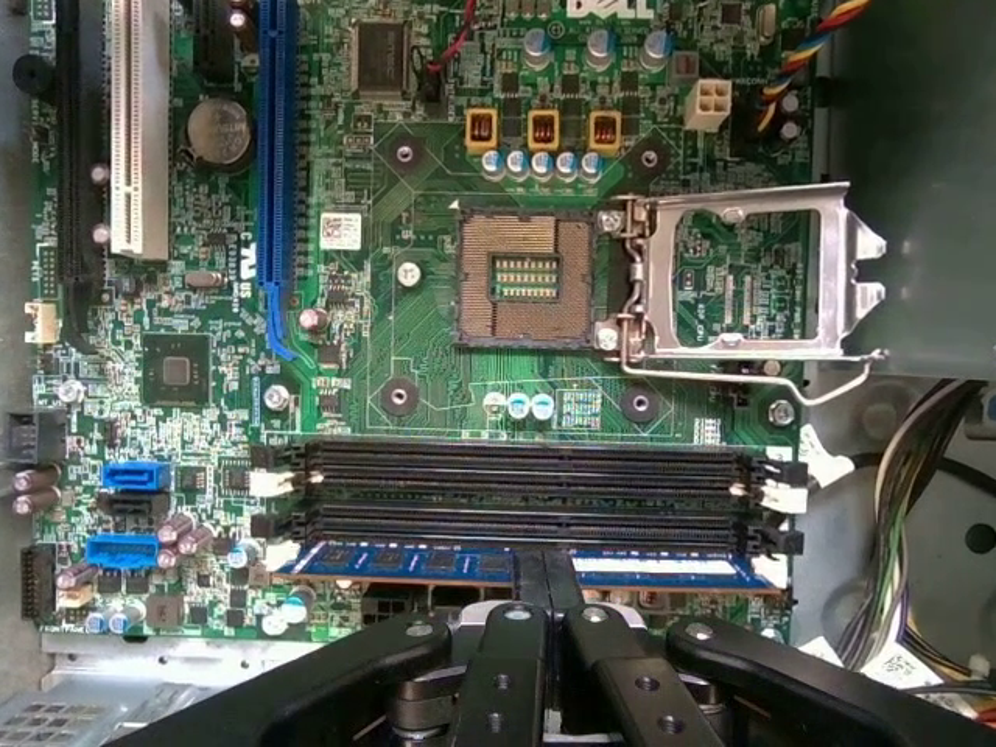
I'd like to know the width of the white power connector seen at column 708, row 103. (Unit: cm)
1.3
